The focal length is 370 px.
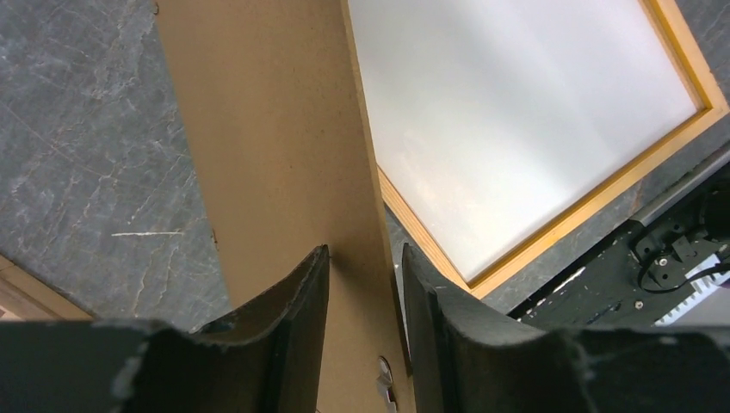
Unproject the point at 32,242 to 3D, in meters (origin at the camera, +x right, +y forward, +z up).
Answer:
(-0.331, 0.361, -0.033)

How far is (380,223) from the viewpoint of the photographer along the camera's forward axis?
117mm

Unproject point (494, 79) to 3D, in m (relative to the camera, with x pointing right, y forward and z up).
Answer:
(0.122, 0.367, 0.127)

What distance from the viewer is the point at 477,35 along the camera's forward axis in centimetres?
35.9

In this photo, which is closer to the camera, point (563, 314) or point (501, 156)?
point (501, 156)

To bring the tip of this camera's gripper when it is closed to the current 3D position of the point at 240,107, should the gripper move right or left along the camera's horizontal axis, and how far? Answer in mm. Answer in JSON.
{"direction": "left", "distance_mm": 63}

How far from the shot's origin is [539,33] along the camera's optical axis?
1.192ft

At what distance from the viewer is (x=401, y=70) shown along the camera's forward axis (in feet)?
1.178

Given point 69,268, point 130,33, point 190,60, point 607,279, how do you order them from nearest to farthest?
1. point 190,60
2. point 130,33
3. point 69,268
4. point 607,279

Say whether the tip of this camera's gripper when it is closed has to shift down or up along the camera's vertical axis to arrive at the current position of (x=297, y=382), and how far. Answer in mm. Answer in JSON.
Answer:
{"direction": "down", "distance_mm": 19}

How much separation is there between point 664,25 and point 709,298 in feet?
1.018

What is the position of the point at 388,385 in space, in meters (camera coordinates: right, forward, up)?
(0.006, 0.134, -0.064)

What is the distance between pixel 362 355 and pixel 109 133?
1.127ft

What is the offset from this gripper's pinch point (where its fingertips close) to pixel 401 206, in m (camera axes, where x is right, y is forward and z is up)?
(0.032, 0.222, 0.020)

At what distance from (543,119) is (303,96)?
31.8 cm

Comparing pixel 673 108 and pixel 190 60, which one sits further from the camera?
pixel 673 108

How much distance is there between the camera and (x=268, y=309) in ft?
0.280

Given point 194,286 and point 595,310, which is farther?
point 595,310

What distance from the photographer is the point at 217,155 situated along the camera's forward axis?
24.2cm

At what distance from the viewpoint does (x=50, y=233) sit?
1.185 feet

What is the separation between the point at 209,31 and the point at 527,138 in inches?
12.02

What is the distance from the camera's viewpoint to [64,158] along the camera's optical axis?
0.350 m

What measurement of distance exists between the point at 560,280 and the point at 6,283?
553 millimetres

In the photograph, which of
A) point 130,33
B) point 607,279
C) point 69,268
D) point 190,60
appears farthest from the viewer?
point 607,279

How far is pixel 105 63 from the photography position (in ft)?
1.113

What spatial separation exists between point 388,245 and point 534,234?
1.056ft

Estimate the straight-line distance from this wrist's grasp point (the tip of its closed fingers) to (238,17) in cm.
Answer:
11.8
